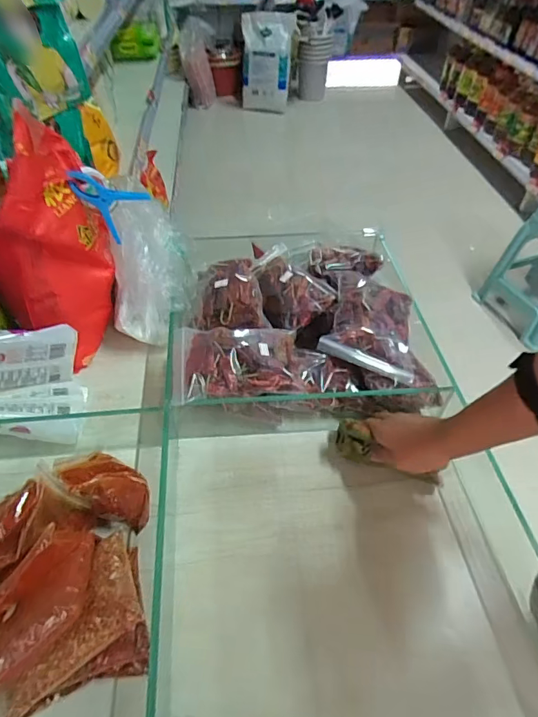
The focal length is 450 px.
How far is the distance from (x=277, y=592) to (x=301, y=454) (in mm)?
181

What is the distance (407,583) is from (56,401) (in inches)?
20.46

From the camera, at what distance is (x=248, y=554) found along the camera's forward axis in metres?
0.534

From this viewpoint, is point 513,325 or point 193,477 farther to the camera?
point 513,325

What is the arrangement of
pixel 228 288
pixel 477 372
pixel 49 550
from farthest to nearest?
pixel 477 372 > pixel 228 288 > pixel 49 550

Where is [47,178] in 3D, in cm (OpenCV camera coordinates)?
(-30.0, -24.3, 60.6)

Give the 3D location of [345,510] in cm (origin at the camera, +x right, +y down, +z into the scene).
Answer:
(9.8, 19.4, 57.0)

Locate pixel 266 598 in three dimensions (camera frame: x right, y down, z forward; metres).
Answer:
(-0.003, 0.272, 0.505)

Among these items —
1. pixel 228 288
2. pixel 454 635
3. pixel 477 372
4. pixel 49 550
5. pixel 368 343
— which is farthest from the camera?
pixel 477 372

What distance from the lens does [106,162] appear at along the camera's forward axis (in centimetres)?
150.1

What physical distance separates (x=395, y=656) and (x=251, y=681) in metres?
0.152

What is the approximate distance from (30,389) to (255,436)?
340mm

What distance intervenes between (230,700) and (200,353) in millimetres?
386

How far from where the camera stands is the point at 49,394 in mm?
657

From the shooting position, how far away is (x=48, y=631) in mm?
387

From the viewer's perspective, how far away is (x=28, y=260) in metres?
0.633

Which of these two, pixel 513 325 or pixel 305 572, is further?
pixel 513 325

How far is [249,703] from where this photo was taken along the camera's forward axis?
43.8 centimetres

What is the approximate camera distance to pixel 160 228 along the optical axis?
0.785 m

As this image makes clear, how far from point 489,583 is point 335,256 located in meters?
0.554

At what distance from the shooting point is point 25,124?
64.0cm

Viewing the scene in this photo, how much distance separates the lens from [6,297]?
703 millimetres

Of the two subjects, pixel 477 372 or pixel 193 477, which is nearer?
pixel 193 477
